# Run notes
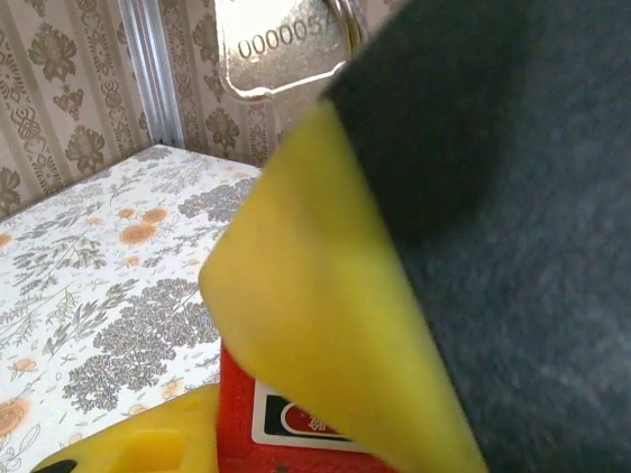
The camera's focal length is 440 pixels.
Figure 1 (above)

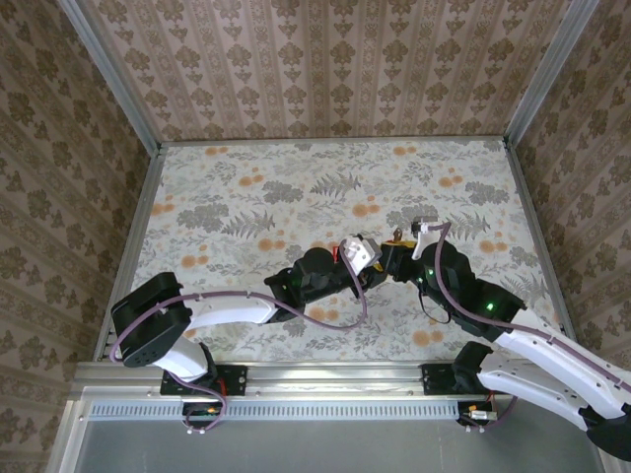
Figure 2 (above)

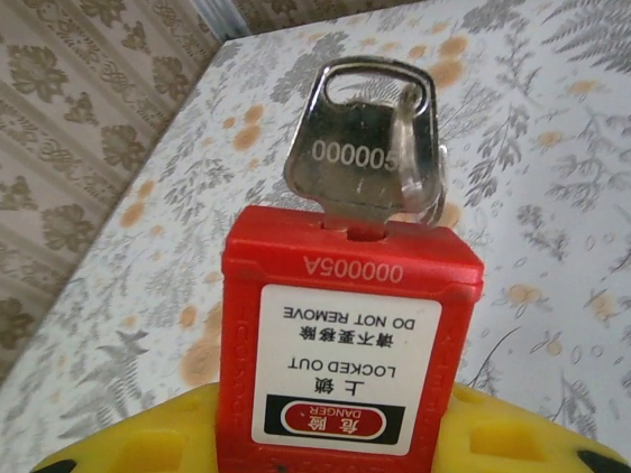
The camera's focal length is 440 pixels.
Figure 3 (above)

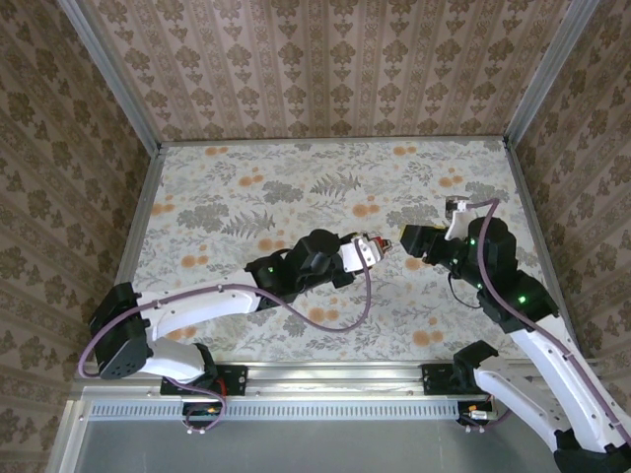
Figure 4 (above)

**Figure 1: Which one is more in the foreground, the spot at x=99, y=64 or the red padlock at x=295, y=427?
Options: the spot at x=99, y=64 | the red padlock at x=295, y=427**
the red padlock at x=295, y=427

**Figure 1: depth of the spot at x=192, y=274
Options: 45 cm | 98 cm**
45 cm

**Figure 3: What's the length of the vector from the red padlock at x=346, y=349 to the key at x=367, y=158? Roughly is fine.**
3 cm.

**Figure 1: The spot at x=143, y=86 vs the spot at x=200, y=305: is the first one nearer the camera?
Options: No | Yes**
No

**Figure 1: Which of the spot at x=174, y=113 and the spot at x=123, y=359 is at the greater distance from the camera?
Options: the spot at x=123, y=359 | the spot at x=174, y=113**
the spot at x=174, y=113

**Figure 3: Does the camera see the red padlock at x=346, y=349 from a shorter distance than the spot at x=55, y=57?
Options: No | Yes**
Yes

